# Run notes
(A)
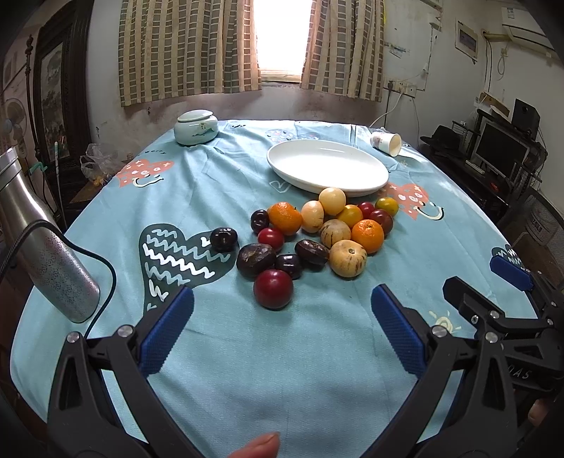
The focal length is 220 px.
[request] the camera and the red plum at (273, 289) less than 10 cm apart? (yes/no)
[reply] no
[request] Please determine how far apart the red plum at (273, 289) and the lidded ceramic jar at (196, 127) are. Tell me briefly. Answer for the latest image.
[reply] That's roughly 52 cm.
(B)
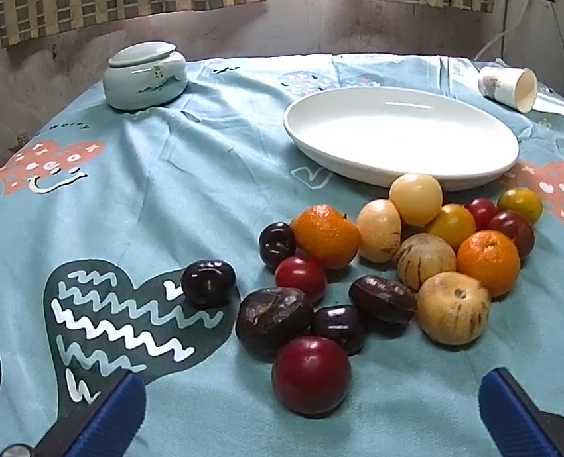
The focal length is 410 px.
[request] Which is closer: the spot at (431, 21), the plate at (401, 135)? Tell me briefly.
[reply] It's the plate at (401, 135).
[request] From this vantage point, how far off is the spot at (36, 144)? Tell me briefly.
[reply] I'd estimate 49 cm.
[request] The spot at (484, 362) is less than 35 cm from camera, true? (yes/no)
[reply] yes
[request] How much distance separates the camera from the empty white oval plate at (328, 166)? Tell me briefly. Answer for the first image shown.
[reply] 47 cm from the camera.
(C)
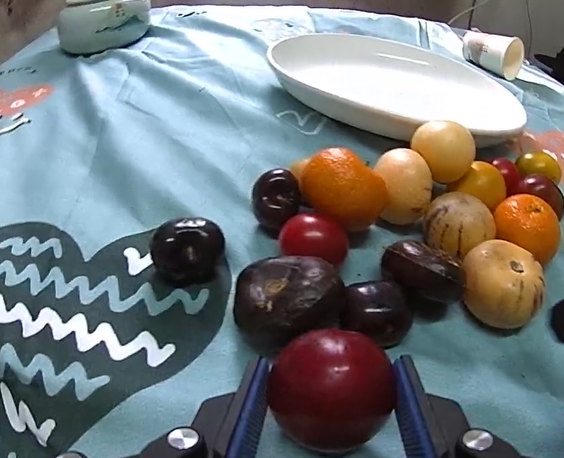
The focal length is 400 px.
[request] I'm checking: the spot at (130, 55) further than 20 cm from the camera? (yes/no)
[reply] yes
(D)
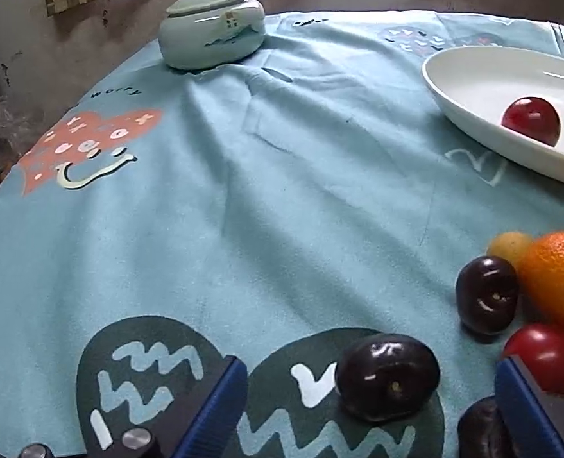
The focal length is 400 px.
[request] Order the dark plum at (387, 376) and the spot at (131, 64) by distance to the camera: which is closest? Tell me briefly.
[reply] Pretty sure it's the dark plum at (387, 376).
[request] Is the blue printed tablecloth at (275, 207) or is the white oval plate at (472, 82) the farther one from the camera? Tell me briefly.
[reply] The white oval plate is the more distant one.
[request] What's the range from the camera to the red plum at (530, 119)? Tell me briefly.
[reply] Estimated at 22 cm.
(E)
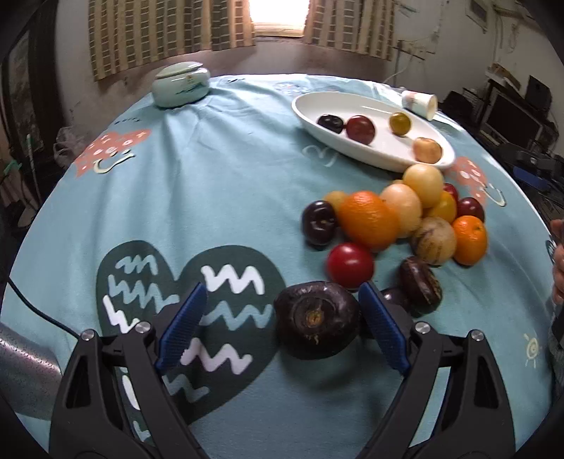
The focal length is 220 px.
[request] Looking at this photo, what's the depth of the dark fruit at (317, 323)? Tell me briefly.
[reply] Around 9 cm.
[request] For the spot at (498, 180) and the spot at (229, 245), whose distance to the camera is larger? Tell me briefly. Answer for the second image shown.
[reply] The more distant is the spot at (498, 180).
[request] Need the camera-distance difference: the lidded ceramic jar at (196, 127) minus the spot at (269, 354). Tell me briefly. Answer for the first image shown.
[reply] I'd say 36 cm.
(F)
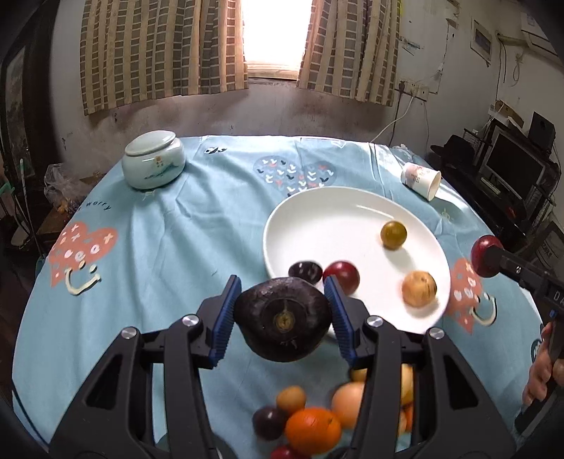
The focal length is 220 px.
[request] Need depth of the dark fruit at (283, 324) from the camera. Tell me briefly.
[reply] Roughly 9 cm from the viewpoint.
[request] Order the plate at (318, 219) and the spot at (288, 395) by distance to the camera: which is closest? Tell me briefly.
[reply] The spot at (288, 395), I think.
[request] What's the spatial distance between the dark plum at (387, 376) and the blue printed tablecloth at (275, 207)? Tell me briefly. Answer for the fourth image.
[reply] My estimate is 13 cm.
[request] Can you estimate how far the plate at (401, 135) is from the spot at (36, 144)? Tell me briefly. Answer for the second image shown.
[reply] I get 48 cm.
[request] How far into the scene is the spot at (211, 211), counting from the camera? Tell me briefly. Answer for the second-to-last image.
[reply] Roughly 18 cm from the viewpoint.
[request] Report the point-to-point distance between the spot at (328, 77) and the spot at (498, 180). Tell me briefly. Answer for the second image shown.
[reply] 36 cm
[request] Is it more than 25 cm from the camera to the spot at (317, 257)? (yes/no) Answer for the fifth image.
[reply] no
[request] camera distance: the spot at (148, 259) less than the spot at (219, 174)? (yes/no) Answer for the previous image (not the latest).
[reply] yes
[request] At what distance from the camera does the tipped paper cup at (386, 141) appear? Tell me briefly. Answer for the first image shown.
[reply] I'd say 55 cm.
